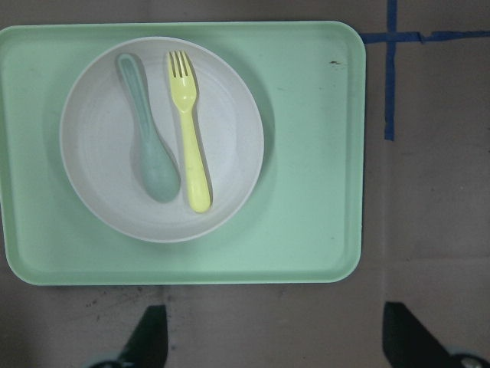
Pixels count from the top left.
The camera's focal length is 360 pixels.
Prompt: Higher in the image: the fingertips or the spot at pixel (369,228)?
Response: the spot at pixel (369,228)

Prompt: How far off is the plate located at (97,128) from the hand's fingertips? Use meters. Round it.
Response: 0.28 meters

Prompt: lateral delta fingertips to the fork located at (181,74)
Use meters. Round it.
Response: left by 0.08 meters

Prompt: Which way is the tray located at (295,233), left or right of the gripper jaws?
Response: right

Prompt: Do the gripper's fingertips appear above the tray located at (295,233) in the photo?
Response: no

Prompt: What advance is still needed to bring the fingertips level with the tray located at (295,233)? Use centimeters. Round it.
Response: 22 centimeters

